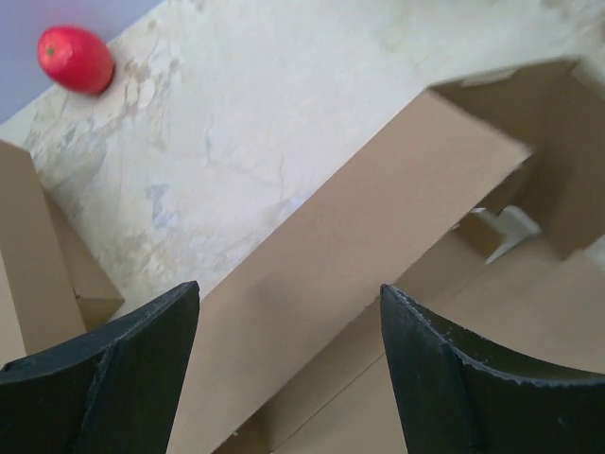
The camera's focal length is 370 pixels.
A hand reaching in from which edge of the photo is less likely to knock the brown box at (47, 262), right or left? Format: JSON
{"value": "right"}
If the robot grabbed at the view's centre and missed the brown box at (47, 262), which way should the next attempt move, right or left? Format: JSON
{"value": "left"}
If the robot's leftward approach in the camera view was meant to end in line with the red ball, which error did it make, overshot or stopped short? Format: JSON
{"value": "stopped short"}
Would the test x > width / 2 evaluate to true for the red ball? Format: JSON
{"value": "no"}
